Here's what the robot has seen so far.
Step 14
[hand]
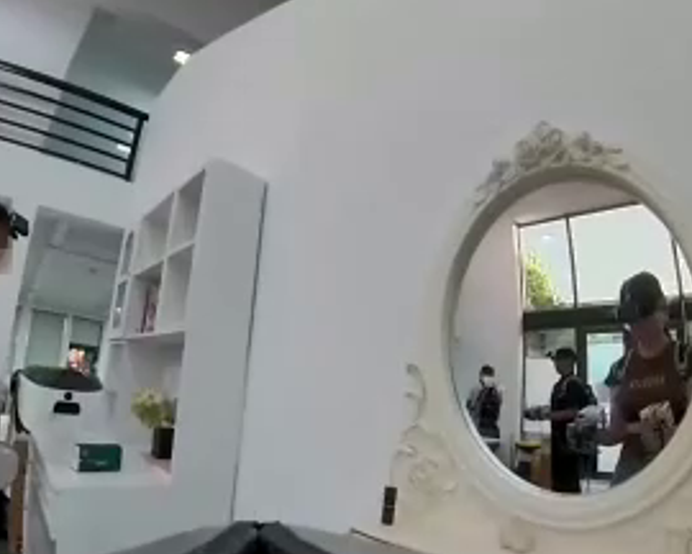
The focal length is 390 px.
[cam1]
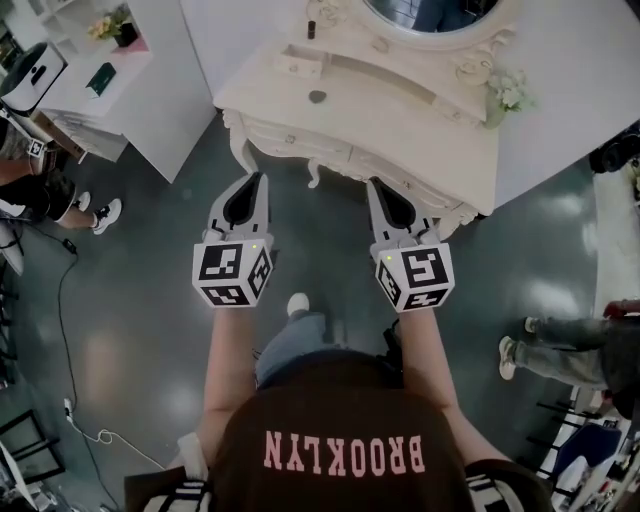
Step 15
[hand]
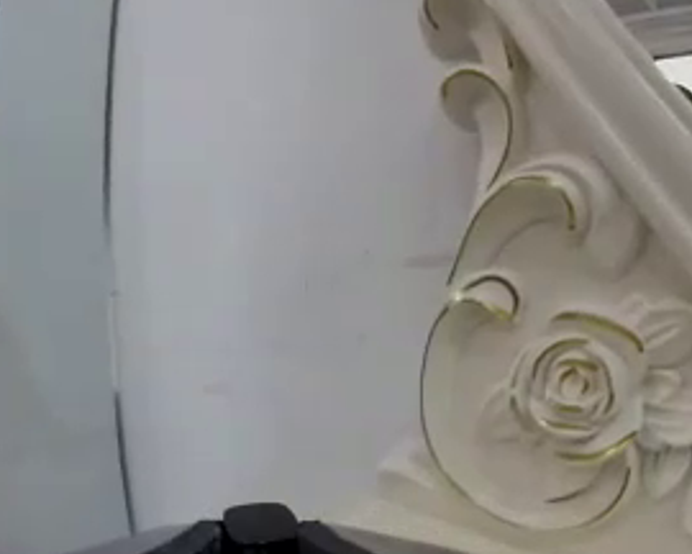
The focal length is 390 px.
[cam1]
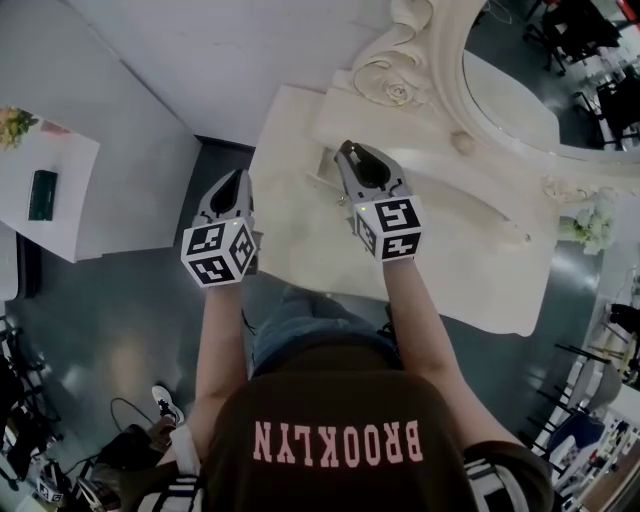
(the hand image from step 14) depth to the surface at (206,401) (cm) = 113
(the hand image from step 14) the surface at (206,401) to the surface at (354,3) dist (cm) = 161
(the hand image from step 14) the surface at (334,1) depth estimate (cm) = 155
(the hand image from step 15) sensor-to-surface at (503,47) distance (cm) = 19
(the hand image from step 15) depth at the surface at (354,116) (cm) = 33
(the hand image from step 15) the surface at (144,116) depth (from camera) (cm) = 58
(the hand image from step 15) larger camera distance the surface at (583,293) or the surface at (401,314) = surface at (401,314)
